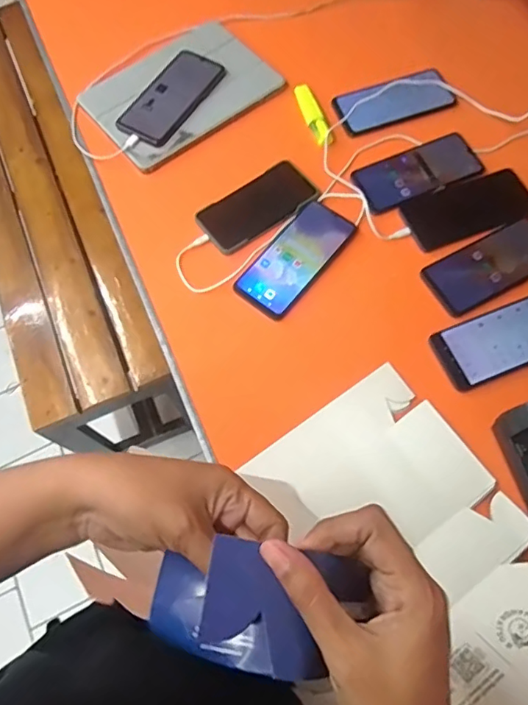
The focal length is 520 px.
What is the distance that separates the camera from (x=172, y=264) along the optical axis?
2.180 ft

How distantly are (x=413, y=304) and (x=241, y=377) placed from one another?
0.725 feet

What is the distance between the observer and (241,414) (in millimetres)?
614

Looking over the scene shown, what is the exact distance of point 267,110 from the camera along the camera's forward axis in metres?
0.737

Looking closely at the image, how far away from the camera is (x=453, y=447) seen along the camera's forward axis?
0.548 metres

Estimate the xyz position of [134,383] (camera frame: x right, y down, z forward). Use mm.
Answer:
(-243, 59, 978)

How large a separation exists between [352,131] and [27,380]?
72.0cm

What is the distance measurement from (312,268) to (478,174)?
0.260 metres

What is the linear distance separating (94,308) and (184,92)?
1.521 feet

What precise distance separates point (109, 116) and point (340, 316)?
1.434 feet

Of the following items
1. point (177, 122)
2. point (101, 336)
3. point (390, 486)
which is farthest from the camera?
point (101, 336)

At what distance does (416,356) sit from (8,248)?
900 millimetres

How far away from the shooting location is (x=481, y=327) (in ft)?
1.976

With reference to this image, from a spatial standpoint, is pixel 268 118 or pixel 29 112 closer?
pixel 268 118

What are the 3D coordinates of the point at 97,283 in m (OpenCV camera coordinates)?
(-0.337, -0.139, 1.057)

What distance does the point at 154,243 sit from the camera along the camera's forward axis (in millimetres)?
683

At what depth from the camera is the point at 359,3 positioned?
0.833 meters

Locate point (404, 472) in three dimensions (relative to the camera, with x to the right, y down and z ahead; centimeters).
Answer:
(14.8, 12.7, 55.0)

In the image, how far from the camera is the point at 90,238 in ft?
3.539

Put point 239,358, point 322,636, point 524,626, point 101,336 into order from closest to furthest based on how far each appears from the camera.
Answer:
point 322,636
point 524,626
point 239,358
point 101,336

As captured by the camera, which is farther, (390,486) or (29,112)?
(29,112)

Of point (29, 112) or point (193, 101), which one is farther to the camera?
point (29, 112)

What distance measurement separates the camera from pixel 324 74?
908 mm
